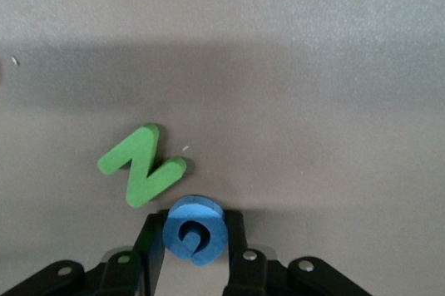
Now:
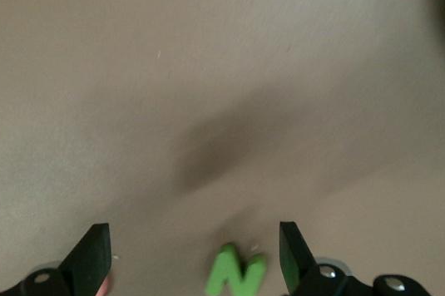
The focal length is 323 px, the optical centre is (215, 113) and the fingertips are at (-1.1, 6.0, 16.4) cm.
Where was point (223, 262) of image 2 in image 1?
[139, 140]
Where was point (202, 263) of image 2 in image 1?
[113, 129]
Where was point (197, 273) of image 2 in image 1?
[101, 137]
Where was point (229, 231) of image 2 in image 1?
[168, 111]
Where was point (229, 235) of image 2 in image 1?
[164, 115]
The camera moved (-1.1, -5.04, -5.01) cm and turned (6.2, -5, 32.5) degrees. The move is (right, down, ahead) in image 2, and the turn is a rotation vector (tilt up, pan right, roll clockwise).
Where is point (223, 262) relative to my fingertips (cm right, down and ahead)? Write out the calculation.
Match in image 1: (139, 140)
Lens distortion: small
Without the rotation = (139, 140) rotated by (-6.2, 5, -32.5) degrees = (202, 203)
Shift in y = 203 - 262 = -59 px
Pixels from centre = 203 - 113 = 90 px
Depth = (focal length × move down - pixels from centre × move ahead) / shift = (323 × (-5.04) - 90 × (-5.01)) / (-59) = (-1627.92 - (-450.9)) / (-59) = -1177.02 / (-59) = 19.9 cm
Right of the camera = (x - centre x) × depth / focal length = (223 - 215) × 19.9 / 323 = 0.5 cm
Down from the camera = (y - centre y) × depth / focal length = (262 - 113) × 19.9 / 323 = 9.2 cm
From the fingertips = (right, down, depth) - fingertips = (0.5, 9.2, 19.9) - (-1.1, 6.0, 16.4) = (1.6, 3.2, 3.5) cm
Would the fingertips close on that exact spot? no
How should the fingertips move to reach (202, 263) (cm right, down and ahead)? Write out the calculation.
Match in image 1: (113, 129)
Lens distortion: small
Without the rotation = (113, 129) rotated by (-6.2, 5, -32.5) degrees = (174, 207)
Shift in y = 207 - 263 = -56 px
Pixels from centre = 207 - 113 = 94 px
Depth = (focal length × move down - pixels from centre × move ahead) / shift = (323 × (-5.04) - 94 × (-5.01)) / (-56) = (-1627.92 - (-470.94)) / (-56) = -1156.98 / (-56) = 20.7 cm
Right of the camera = (x - centre x) × depth / focal length = (202 - 215) × 20.7 / 323 = -0.8 cm
Down from the camera = (y - centre y) × depth / focal length = (263 - 113) × 20.7 / 323 = 9.6 cm
From the fingertips = (right, down, depth) - fingertips = (-0.8, 9.6, 20.7) - (-1.1, 6.0, 16.4) = (0.3, 3.6, 4.3) cm
Would the fingertips close on that exact spot? no
